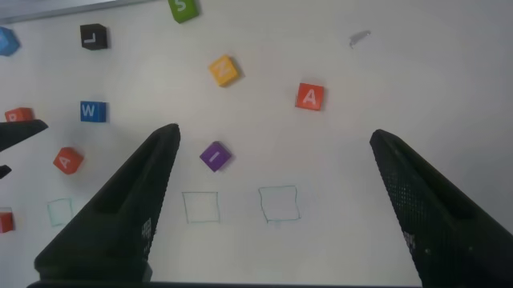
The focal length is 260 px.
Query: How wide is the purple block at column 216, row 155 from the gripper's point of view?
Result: 32mm wide.
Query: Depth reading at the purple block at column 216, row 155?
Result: 343mm, roughly.
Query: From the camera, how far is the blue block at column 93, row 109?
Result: It's about 365mm away.
